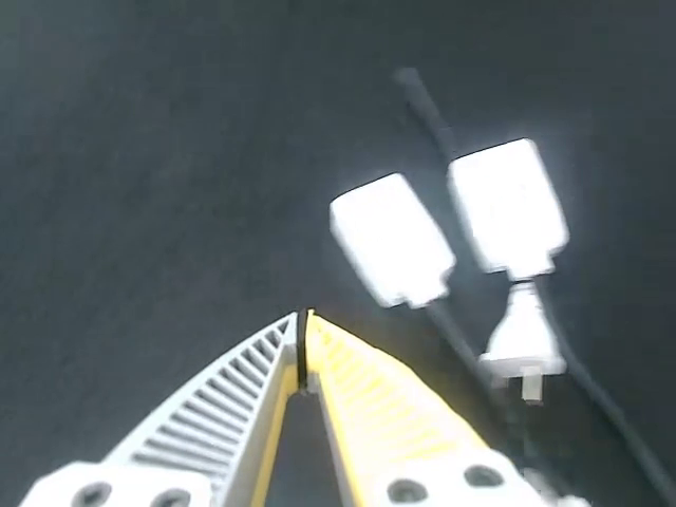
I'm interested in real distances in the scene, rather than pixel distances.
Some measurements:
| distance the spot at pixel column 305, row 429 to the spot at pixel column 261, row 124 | 15.1 centimeters |
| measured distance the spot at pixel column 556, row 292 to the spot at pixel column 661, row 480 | 7.6 centimeters |
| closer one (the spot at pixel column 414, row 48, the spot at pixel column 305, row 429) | the spot at pixel column 305, row 429 |
